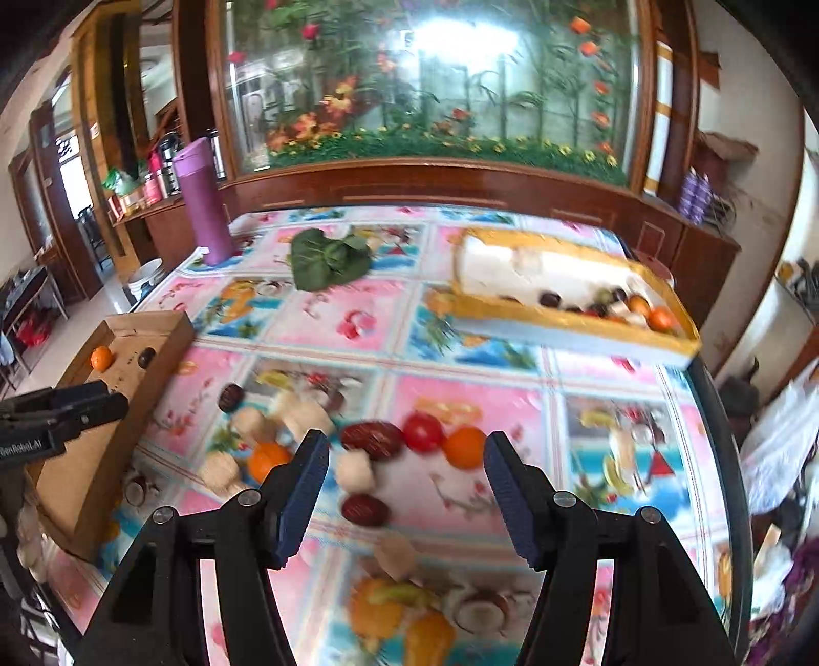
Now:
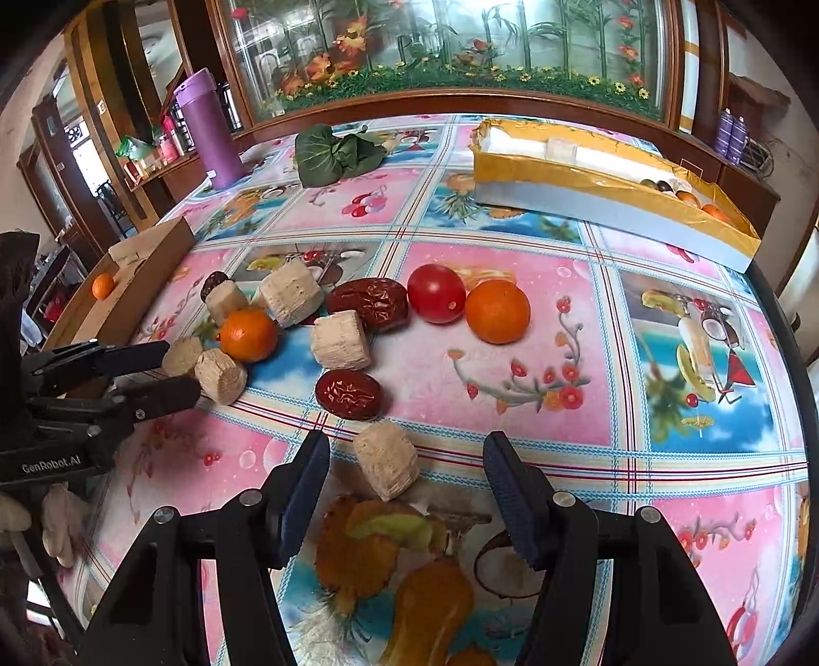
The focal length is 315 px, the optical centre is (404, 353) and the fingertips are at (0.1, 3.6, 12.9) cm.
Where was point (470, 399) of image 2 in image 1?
[446, 510]
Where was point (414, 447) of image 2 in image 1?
[411, 545]
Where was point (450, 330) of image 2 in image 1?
[431, 458]
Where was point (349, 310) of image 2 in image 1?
[362, 453]
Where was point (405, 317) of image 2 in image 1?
[398, 450]
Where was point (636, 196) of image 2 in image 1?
[587, 328]
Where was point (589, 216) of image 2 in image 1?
[547, 340]
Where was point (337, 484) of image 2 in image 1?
[360, 569]
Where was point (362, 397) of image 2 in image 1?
[373, 512]
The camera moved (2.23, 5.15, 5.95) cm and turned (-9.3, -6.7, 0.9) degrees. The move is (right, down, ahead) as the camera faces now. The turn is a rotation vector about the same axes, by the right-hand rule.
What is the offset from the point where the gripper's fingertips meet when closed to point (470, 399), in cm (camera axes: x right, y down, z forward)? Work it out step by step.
In image 1: (446, 510)
Lens distortion: too large to triangulate
Depth ≈ 13.9 cm
Right of the camera = (x − centre x) × depth ÷ focal length = (470 − 404) × 13.9 ÷ 315 = 2.9 cm
Down from the camera = (y − centre y) × depth ÷ focal length = (399 − 353) × 13.9 ÷ 315 = 2.0 cm
Offset = (right, down, depth) − fingertips = (2.9, 2.0, 13.9) − (0.1, 3.6, 12.9) = (2.8, -1.6, 1.0) cm
Between the fingers? maybe
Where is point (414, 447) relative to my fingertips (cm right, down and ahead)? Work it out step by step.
In image 1: (411, 545)
Lens distortion: too large to triangulate
Depth ≈ 10.7 cm
Right of the camera = (x − centre x) × depth ÷ focal length = (414 − 404) × 10.7 ÷ 315 = 0.3 cm
Down from the camera = (y − centre y) × depth ÷ focal length = (447 − 353) × 10.7 ÷ 315 = 3.2 cm
Offset = (right, down, depth) − fingertips = (0.3, 3.2, 10.7) − (0.1, 3.6, 12.9) = (0.2, -0.4, -2.2) cm
Between the fingers? yes
